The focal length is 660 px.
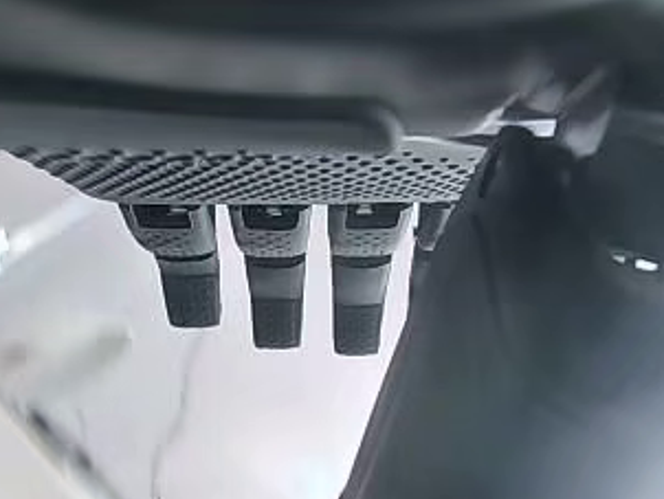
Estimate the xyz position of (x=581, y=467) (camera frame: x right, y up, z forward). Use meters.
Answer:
(0.026, -0.022, 0.066)

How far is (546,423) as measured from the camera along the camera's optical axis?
6.6 centimetres

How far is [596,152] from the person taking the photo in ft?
0.202

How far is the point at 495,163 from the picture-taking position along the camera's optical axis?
0.070 metres

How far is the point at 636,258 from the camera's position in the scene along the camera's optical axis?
61 mm

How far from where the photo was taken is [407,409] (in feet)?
0.246

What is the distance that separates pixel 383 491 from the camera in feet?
0.256

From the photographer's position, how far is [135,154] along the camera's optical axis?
0.259 ft

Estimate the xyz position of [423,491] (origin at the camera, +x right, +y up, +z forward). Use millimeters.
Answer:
(11, -28, 74)

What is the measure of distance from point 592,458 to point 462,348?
0.056ft

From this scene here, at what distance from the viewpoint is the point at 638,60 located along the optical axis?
2.28 inches

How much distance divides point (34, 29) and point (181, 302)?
0.110 m

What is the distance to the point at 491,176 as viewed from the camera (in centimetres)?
7.0

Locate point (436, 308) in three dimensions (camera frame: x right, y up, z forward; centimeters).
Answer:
(1.2, -0.7, 7.3)

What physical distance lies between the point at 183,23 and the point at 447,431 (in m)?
0.049

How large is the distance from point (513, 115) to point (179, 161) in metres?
0.041
